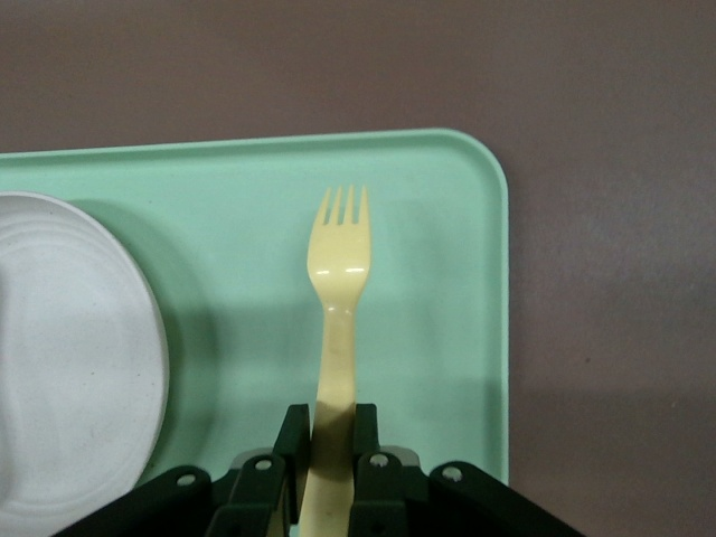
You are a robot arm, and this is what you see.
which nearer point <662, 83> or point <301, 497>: point <301, 497>
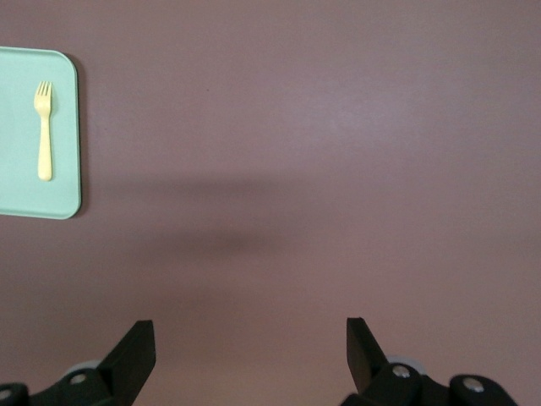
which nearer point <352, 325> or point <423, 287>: point <352, 325>
